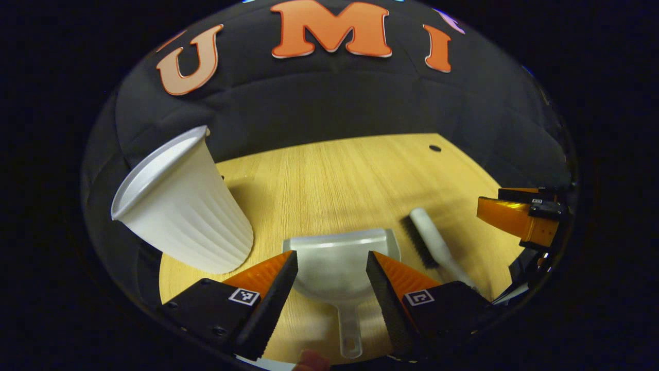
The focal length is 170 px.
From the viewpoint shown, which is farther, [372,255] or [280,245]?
[280,245]

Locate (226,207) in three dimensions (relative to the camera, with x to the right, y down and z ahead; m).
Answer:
(-0.127, 0.027, 0.177)

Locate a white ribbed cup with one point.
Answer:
(180, 206)

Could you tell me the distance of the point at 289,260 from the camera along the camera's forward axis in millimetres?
118

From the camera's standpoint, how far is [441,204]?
10.25 inches

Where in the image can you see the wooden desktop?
(350,175)

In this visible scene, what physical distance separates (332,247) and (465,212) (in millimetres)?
267

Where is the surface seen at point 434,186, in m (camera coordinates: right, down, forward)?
(0.224, -0.004, 0.296)

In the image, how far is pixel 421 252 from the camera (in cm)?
20.1

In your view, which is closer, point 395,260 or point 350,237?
point 395,260

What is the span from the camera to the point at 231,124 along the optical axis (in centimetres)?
34.3

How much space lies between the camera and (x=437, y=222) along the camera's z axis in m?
0.234

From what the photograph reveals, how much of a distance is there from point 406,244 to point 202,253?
0.282 metres

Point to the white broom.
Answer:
[435, 242]

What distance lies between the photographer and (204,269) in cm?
16.0

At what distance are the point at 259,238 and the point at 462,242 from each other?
0.344 meters

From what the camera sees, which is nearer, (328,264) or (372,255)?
(372,255)

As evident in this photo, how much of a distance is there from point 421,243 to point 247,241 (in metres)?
0.268

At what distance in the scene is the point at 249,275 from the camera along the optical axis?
8.8 centimetres

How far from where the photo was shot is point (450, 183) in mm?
298

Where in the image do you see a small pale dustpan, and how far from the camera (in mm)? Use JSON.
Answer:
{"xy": [336, 260], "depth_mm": 207}
